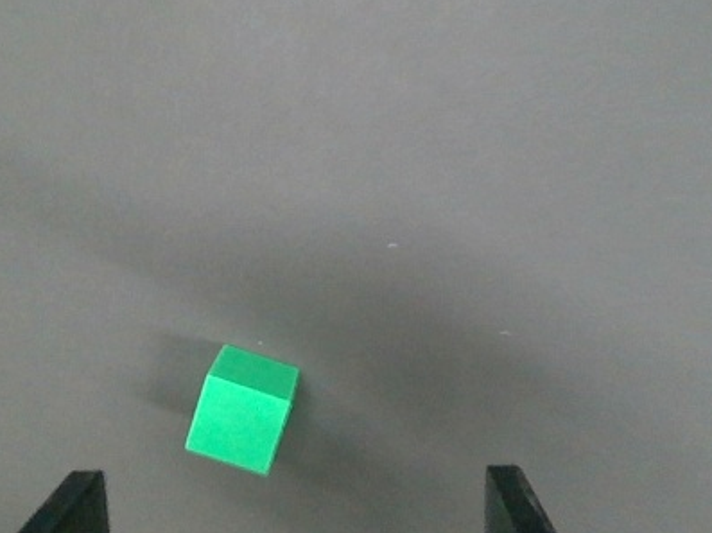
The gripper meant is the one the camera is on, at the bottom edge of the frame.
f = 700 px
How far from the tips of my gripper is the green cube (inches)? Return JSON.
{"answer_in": 4.4}

